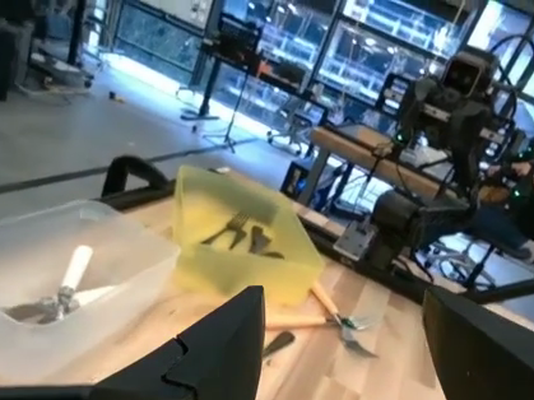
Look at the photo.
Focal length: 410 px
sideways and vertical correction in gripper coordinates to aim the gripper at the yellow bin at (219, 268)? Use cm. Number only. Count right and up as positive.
[-11, -15]
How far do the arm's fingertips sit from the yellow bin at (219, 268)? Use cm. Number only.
39
